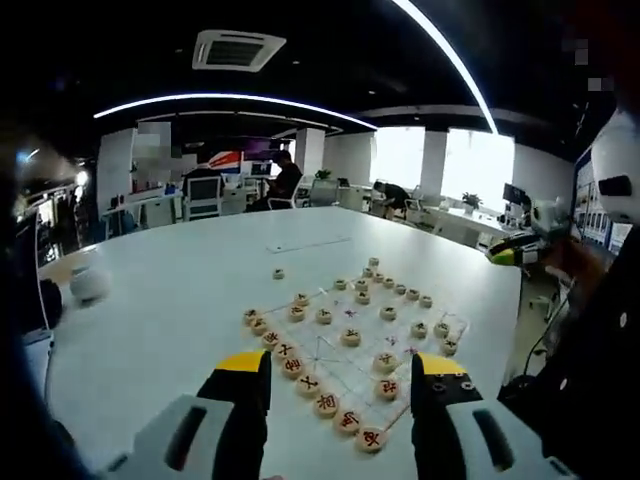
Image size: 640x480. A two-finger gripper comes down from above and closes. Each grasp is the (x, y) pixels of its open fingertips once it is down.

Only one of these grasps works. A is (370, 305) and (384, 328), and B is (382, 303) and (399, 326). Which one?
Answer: B

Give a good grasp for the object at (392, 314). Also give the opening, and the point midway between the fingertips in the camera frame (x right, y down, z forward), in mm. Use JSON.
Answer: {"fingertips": [[383, 305], [392, 325]], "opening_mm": 56, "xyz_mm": [88, 94, 337]}

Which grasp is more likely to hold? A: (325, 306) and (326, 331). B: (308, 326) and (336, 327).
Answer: A

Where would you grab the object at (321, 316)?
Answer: [[310, 317], [336, 319]]

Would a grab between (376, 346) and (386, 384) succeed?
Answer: No

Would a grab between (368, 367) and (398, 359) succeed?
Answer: Yes

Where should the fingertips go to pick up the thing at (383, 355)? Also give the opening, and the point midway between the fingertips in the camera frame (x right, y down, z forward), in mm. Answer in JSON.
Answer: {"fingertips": [[366, 358], [402, 369]], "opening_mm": 50, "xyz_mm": [62, 133, 238]}

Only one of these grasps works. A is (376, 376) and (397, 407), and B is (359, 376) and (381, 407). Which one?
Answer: A

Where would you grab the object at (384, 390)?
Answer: [[371, 382], [403, 394]]

